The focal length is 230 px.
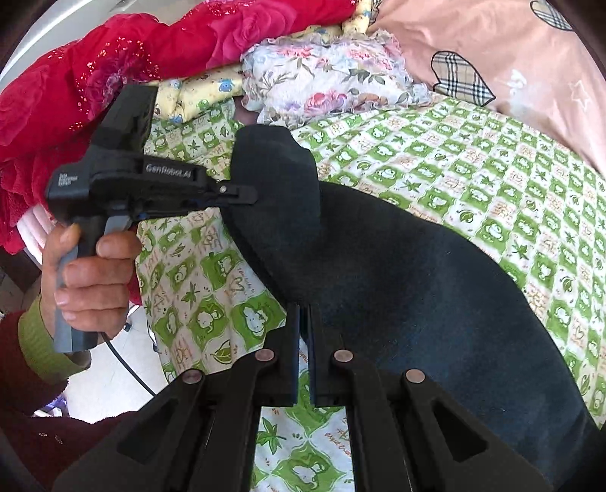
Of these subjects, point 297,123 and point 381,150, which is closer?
point 381,150

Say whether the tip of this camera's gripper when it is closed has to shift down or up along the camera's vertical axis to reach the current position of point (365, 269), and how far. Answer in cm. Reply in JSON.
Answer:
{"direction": "up", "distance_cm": 2.3}

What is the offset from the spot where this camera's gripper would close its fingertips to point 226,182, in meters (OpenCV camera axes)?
(-0.064, -0.093, 0.055)

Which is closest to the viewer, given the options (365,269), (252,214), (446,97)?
(365,269)

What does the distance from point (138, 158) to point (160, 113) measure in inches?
14.26

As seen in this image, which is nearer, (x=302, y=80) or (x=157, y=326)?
(x=157, y=326)

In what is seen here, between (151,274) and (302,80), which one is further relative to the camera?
(302,80)

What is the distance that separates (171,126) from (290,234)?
1.490 ft

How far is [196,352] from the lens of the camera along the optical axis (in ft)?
0.580

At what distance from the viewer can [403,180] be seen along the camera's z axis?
272 mm

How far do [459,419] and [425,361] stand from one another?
0.286 ft

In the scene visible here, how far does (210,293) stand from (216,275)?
2.1 cm

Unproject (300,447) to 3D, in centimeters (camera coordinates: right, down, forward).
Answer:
(0.0, 13.0, 11.2)

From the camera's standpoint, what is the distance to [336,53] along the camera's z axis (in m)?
0.375

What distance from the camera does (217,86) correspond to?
14.15 inches

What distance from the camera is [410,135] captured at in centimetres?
32.8

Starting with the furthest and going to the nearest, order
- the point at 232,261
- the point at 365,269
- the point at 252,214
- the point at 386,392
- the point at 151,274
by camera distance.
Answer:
the point at 151,274 → the point at 232,261 → the point at 252,214 → the point at 365,269 → the point at 386,392

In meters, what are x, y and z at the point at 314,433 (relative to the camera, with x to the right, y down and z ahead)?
(0.009, 0.121, 0.119)

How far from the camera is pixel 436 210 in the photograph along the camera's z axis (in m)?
0.229

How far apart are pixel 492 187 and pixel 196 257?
0.390 metres

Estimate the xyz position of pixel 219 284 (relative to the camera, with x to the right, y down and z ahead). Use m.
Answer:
(-0.079, 0.033, 0.215)

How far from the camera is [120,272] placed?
0.132 meters

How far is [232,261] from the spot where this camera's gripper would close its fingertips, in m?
0.126

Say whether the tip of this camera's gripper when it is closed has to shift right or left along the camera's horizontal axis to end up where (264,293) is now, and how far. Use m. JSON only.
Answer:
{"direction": "left", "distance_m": 0.032}

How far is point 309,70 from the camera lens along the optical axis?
0.378 metres

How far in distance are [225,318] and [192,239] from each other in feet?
0.426

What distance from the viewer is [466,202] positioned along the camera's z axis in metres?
0.226
